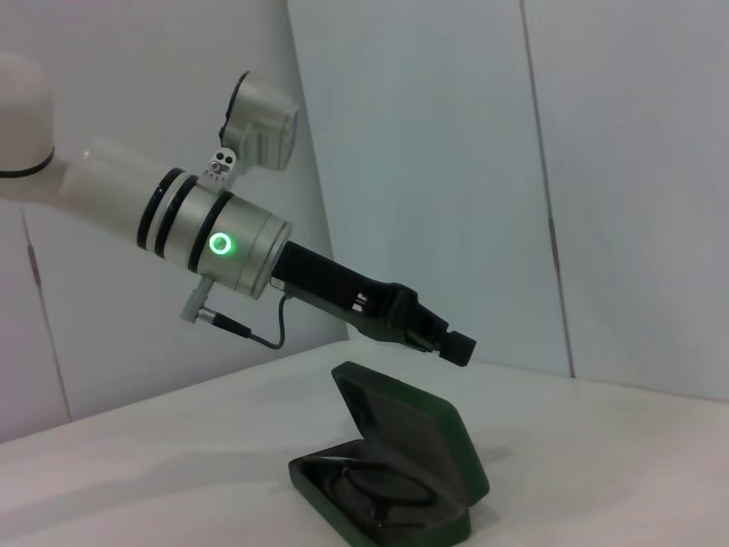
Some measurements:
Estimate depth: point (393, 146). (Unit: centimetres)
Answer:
78.8 cm
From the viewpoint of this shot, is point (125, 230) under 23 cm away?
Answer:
nope
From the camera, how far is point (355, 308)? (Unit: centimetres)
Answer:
41.8 cm
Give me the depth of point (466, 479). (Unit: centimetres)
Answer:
39.2 cm
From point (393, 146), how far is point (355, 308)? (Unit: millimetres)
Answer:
408 mm
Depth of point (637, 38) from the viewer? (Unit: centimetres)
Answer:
52.2 cm
